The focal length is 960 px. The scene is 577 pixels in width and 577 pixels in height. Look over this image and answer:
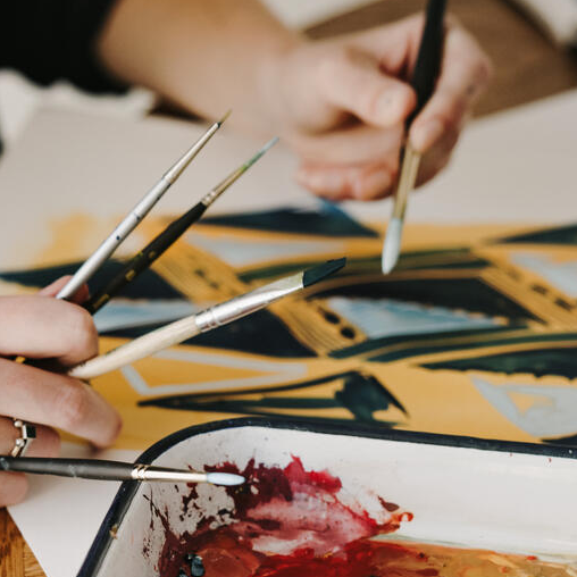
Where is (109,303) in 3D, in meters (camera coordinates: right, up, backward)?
(-0.12, -0.01, -0.67)

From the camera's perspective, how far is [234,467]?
475mm

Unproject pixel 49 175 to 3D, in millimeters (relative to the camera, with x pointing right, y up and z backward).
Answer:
(-200, 94, -825)

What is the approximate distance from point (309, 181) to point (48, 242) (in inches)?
8.2

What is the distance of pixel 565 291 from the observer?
677 mm

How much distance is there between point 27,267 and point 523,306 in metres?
0.36

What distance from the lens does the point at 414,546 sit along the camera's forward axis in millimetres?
462

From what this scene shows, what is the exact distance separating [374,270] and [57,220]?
25 centimetres

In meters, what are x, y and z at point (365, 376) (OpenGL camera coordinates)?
(0.05, -0.05, -0.59)

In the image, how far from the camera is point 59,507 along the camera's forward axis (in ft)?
1.62

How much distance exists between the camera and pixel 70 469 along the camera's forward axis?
1.47 ft

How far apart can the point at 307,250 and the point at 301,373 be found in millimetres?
163

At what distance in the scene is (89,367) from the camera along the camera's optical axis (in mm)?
492

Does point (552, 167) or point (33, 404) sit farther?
point (552, 167)

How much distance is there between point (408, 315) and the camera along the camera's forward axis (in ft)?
2.15

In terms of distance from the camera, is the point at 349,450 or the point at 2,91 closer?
the point at 349,450

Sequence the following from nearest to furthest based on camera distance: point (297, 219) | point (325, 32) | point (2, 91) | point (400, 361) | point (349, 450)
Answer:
point (349, 450) < point (400, 361) < point (297, 219) < point (325, 32) < point (2, 91)

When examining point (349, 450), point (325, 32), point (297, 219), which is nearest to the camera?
point (349, 450)

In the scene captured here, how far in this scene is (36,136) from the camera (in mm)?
878

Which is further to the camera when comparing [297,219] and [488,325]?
[297,219]

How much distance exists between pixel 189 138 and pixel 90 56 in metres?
0.26

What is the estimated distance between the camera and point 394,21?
1124mm

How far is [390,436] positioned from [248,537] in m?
0.09
